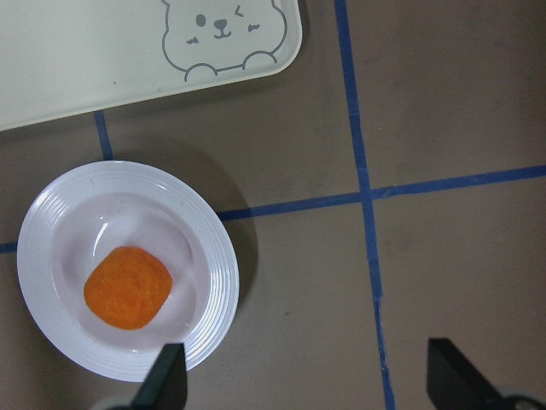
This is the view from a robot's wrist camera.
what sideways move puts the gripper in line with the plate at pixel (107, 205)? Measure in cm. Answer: Left by 17.4 centimeters.
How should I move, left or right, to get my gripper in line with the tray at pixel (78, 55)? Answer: Left.
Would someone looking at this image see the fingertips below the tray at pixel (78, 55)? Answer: Yes.
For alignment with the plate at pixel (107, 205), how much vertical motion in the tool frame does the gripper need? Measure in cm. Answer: Up by 3.2 centimeters.
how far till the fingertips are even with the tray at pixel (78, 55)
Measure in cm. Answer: 23.5 centimeters.
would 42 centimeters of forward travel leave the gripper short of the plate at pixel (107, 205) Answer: No.
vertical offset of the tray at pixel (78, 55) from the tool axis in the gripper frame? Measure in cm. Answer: Up by 17.4 centimeters.
